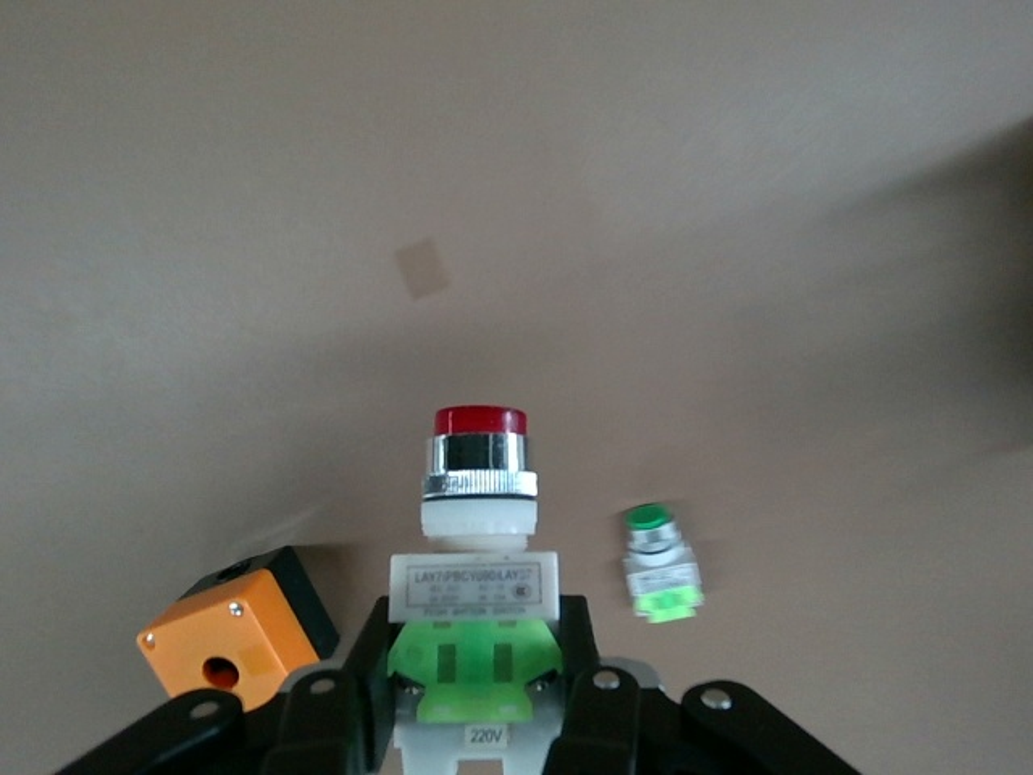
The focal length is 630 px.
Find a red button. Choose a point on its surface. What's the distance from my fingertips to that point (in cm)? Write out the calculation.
Where the fingertips would meet: pixel (482, 631), depth ≈ 16.4 cm
Red button: pixel (454, 420), depth ≈ 15.0 cm
Forward = object depth - fingertip depth = 15.0 - 16.4 = -1.4 cm
Right of the fingertips ≈ -0.6 cm
Down from the fingertips ≈ -5.6 cm
Distance = √(forward² + right² + down²) = √((-1.4)² + (-0.6)² + (-5.6)²) = 5.8 cm
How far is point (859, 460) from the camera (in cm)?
36.5
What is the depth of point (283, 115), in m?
0.336
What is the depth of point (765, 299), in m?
0.346
